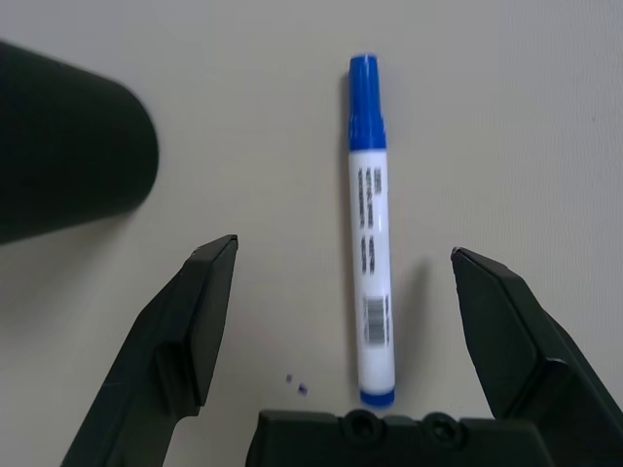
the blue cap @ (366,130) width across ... 0.4 inches
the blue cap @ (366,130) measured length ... 1.3 inches
